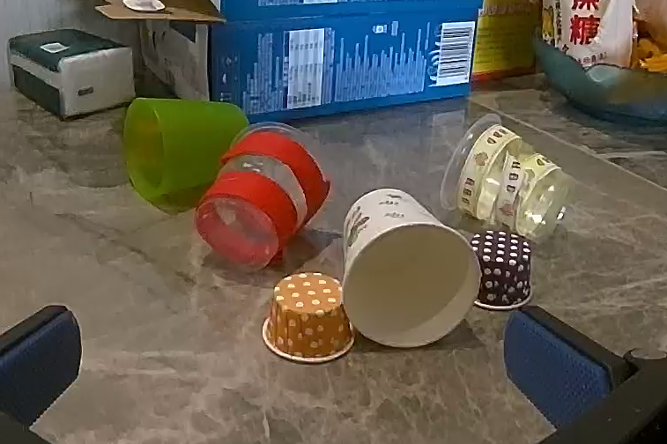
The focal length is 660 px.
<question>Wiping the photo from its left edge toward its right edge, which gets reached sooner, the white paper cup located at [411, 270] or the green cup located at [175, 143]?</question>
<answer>the green cup</answer>
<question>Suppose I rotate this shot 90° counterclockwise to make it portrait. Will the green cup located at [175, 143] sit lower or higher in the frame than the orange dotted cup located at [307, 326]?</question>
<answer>lower</answer>
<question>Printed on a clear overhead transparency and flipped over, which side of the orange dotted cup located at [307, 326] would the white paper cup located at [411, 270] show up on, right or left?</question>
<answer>left</answer>
